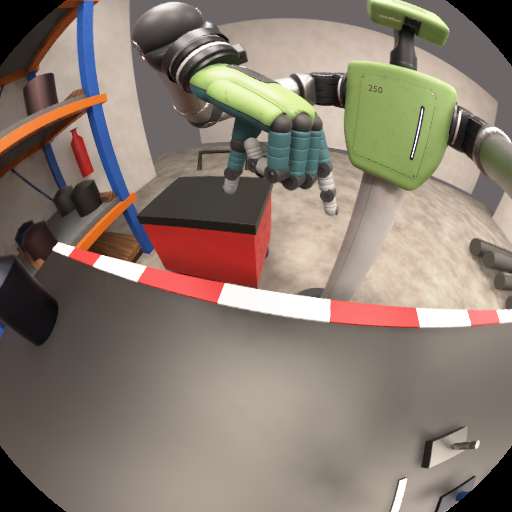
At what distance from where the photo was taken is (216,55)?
0.086m

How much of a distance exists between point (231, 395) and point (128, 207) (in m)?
1.618

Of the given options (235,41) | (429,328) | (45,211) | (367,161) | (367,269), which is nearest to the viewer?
(429,328)

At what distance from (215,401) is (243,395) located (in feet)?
0.157

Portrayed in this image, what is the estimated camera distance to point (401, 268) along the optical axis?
1.460 m

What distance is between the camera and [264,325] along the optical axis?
1.129ft

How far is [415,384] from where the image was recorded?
21.8 centimetres

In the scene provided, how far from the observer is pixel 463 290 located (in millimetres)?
1175

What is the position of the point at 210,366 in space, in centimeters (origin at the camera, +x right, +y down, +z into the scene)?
(-7.9, 19.2, 29.0)

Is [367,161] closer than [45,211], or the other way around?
[367,161]

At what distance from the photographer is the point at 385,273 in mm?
1437

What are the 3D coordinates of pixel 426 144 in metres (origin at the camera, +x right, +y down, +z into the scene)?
(0.367, -0.240, 0.246)

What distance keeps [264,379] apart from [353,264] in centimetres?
54.1

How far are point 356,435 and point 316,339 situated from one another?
201 mm

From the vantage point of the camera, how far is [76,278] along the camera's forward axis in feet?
1.404

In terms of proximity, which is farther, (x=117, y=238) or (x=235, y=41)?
(x=235, y=41)

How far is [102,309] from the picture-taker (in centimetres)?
36.0

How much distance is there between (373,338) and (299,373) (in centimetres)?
16.3

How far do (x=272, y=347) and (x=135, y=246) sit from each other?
176.1 cm

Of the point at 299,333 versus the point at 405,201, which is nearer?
the point at 299,333

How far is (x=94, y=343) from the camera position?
0.974 feet

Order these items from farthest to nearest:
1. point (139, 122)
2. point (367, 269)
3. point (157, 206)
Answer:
1. point (139, 122)
2. point (157, 206)
3. point (367, 269)

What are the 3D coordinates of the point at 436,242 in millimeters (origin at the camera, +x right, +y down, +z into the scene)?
(2320, -174, 1692)
